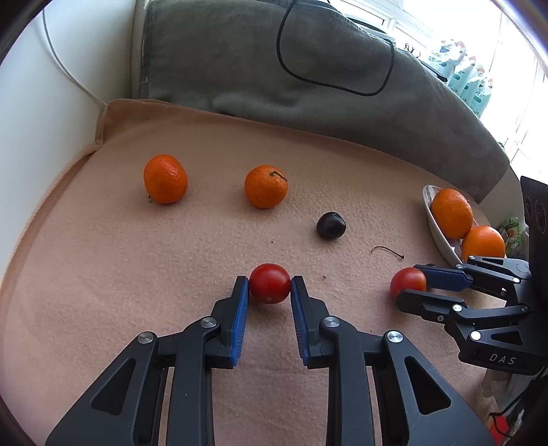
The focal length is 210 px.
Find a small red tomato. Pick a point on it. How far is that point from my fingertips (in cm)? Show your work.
Where the fingertips would meet: pixel (269, 283), depth ~ 13.1 cm
Small red tomato: pixel (269, 283), depth ~ 11.5 cm
Forward = object depth - fingertip depth = 11.5 - 13.1 = -1.6 cm
Right of the fingertips ~ 0.0 cm
Down from the fingertips ~ -0.4 cm
Straight-line distance = sqrt(forward**2 + right**2 + down**2) = sqrt((-1.6)**2 + 0.0**2 + (-0.4)**2) = 1.6 cm
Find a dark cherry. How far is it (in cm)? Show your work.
Pixel: (331, 225)
Edge pixels: (320, 237), (341, 216)
Size in the image = sqrt((341 - 320)**2 + (237 - 216)**2) = 30 px
Physical size ~ 2.5 cm
Distance from the camera = focal length * physical size / size in the image = 210 * 2.5 / 30 = 17.5 cm
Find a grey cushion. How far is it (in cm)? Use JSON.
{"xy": [308, 69], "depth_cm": 20.5}
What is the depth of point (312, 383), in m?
0.096
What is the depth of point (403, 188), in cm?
26.8
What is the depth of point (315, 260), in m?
0.158
